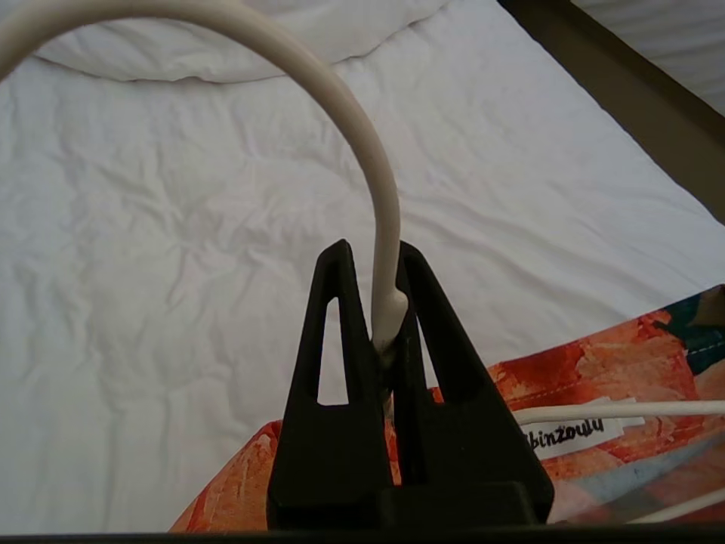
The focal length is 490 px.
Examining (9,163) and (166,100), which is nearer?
(9,163)

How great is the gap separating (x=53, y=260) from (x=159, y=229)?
13.0 centimetres

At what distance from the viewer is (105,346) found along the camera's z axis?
1.678ft

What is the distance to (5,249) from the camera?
1.865 feet

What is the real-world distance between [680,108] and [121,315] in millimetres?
1619

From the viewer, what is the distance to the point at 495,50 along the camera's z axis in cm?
89.4

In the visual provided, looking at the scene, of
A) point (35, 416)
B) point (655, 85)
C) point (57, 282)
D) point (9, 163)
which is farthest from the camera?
point (655, 85)

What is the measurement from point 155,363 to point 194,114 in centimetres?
41.5

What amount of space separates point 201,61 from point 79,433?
0.57 m

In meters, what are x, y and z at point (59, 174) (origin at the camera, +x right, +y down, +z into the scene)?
(-0.419, -0.134, 0.647)

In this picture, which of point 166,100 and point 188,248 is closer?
point 188,248

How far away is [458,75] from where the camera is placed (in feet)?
2.75

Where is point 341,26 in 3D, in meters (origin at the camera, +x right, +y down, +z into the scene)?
(-0.035, -0.396, 0.798)

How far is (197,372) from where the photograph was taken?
1.659ft

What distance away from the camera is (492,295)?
589 mm

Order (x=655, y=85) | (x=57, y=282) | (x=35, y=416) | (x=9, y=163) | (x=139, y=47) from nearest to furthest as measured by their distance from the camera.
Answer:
(x=35, y=416) < (x=57, y=282) < (x=9, y=163) < (x=139, y=47) < (x=655, y=85)

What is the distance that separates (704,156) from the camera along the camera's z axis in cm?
146.5

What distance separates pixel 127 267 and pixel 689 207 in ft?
2.44

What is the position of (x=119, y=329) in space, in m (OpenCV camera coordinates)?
(-0.270, 0.064, 0.525)

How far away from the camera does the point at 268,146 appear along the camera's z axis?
0.71 m

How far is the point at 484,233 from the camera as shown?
25.24 inches

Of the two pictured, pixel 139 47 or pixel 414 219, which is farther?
pixel 139 47
